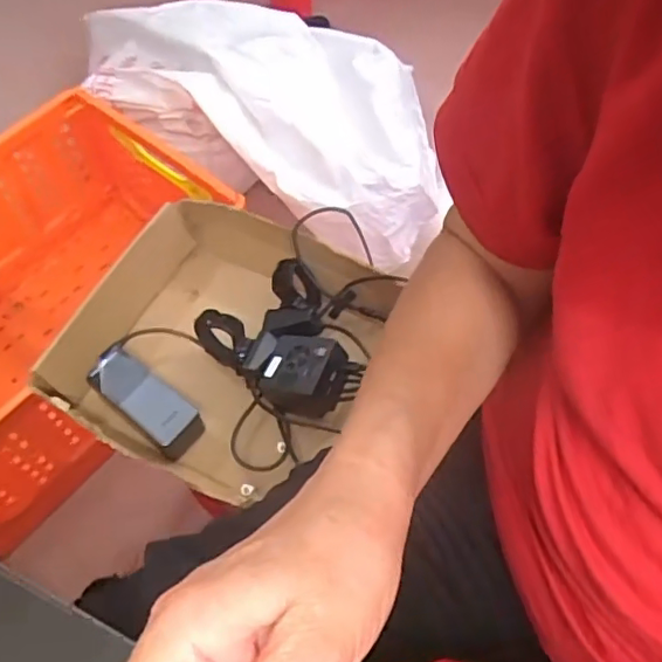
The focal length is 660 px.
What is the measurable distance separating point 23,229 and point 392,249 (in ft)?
2.123

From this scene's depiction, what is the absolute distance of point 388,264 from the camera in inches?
44.42

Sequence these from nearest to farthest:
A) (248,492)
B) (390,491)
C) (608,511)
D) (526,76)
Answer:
(390,491)
(526,76)
(608,511)
(248,492)

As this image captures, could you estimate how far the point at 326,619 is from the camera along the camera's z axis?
0.199m

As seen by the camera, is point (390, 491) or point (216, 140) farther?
point (216, 140)

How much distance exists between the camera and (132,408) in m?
0.705

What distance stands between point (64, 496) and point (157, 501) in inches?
5.89

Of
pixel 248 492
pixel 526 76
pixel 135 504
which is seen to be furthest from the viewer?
pixel 135 504

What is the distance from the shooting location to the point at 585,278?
264mm

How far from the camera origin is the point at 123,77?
115.3cm

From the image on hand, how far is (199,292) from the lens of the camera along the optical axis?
33.10 inches

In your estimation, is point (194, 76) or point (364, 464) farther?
point (194, 76)

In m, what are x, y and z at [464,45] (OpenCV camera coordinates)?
(0.511, -1.090, 2.510)

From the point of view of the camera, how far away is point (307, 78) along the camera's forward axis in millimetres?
1175

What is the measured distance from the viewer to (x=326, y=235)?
109.0cm

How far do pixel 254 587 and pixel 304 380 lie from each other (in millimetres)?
509

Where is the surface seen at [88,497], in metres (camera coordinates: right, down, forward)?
(-0.388, 0.266, 1.052)

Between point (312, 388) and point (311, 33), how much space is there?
84.0 centimetres

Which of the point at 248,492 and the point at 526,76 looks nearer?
the point at 526,76

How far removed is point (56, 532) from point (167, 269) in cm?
49.4

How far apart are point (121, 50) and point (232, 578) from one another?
4.834 feet

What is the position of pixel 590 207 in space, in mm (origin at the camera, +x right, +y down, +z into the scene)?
(97, -46, 246)

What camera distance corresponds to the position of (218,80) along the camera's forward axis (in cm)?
114.9
